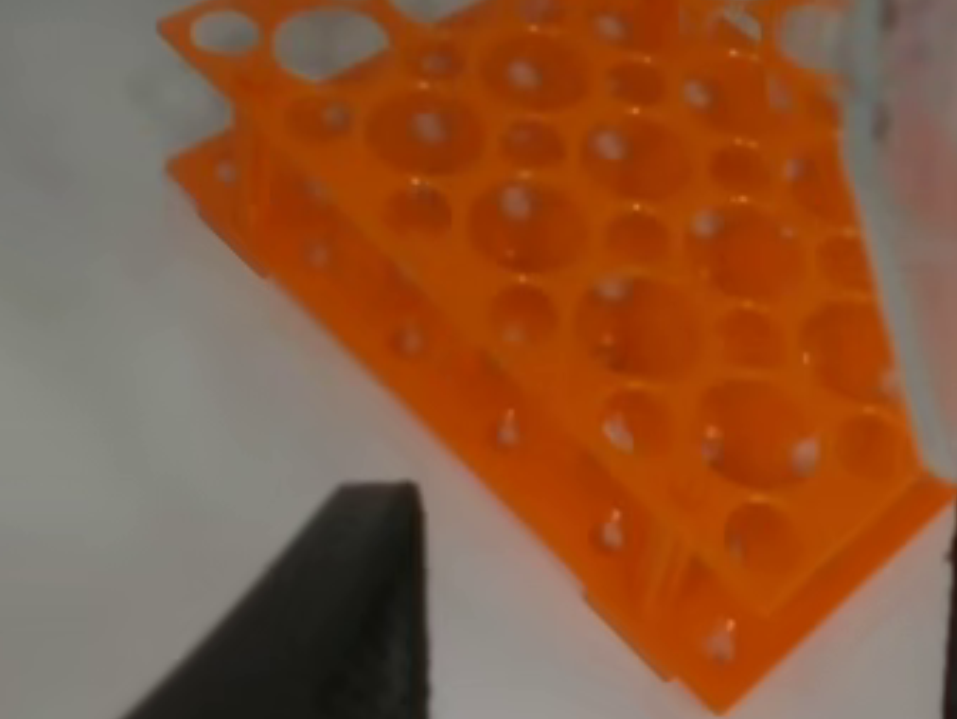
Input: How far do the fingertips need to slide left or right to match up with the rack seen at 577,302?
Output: left by 0.4 in
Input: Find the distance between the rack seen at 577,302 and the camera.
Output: roughly 15.4 in
